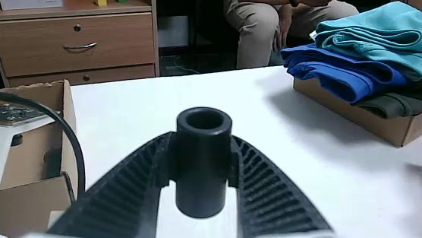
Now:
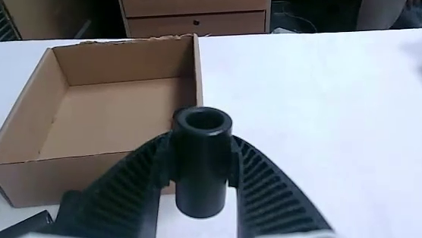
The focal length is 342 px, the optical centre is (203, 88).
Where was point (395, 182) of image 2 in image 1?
hidden
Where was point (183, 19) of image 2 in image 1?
[71, 75]
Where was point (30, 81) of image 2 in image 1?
out of view
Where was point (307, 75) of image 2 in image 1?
[175, 111]
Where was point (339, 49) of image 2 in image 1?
[203, 88]
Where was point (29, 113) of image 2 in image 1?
out of view
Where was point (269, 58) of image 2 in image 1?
[142, 99]
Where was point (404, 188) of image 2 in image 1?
hidden
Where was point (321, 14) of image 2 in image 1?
[208, 66]
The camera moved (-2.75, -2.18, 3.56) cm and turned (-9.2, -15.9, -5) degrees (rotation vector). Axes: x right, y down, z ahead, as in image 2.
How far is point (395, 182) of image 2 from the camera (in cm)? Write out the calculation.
In image 1: hidden, so can't triangulate
Estimated depth ≈ 25.0 cm
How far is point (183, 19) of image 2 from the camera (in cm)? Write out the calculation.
In image 1: (71, 75)
Lens distortion: small
Without the rotation = (71, 75) rotated by (9.2, 15.9, 5) degrees = (174, 15)
Shift in x = 174 - 183 = -9 px, too small to triangulate
Estimated depth ≈ 110.8 cm
